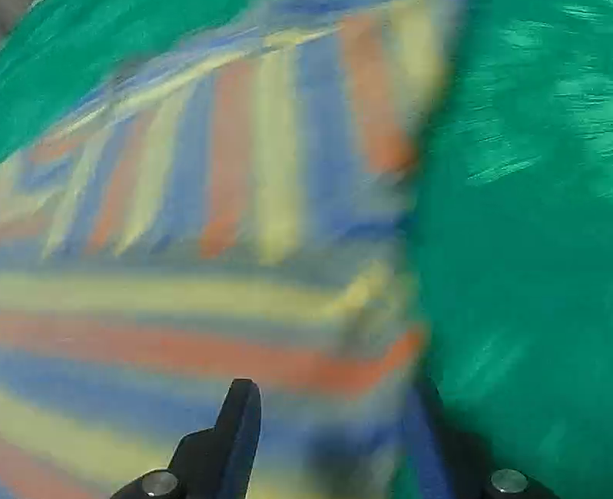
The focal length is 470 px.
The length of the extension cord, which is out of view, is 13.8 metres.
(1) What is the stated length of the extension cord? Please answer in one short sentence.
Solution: The extension cord is stated to be 13.8 metres long.
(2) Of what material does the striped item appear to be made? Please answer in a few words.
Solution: Woven or knitted fabric
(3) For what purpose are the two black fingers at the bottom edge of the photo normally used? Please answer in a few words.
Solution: Grasping and holding objects
(4) How far does point (169, 167) lie from the point of view of this shot?
Solution: 244mm.
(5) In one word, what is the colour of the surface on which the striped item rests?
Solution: Green
